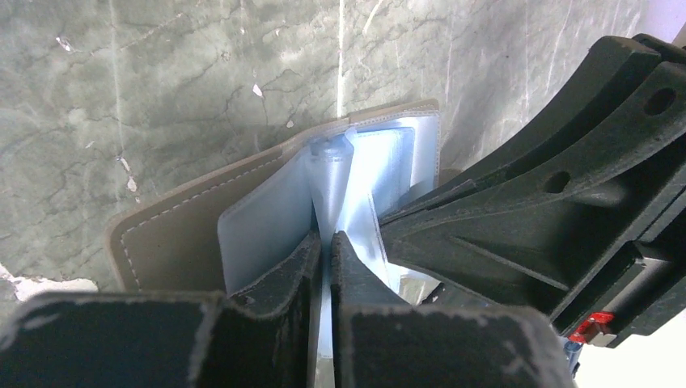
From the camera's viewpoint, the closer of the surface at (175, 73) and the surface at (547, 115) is the surface at (175, 73).
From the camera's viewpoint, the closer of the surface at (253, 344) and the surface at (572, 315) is the surface at (253, 344).
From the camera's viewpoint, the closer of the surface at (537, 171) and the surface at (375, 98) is the surface at (537, 171).
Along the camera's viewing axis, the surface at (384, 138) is 15 centimeters out.
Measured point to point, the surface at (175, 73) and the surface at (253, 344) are 9 centimeters apart.
